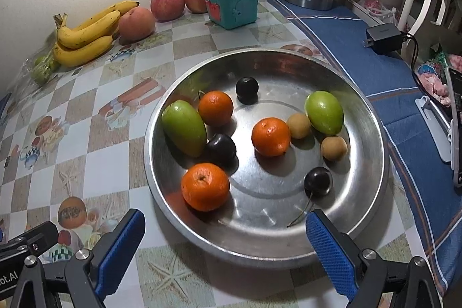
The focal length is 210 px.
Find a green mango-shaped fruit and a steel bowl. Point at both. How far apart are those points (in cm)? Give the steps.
Green mango-shaped fruit: at (184, 128), depth ≈ 18.4 cm
Steel bowl: at (248, 231), depth ≈ 16.9 cm
Offset in the image plane ≈ 10.6 cm
Depth offset = 18.4 - 16.9 = 1.5 cm
Total distance = √(offset in the image plane² + depth offset²) = √(10.6² + 1.5²) = 10.7 cm
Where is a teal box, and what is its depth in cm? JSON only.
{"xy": [231, 6], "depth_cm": 27.4}
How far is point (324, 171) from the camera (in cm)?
16.8
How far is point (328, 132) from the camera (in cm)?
18.0
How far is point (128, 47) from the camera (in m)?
0.331
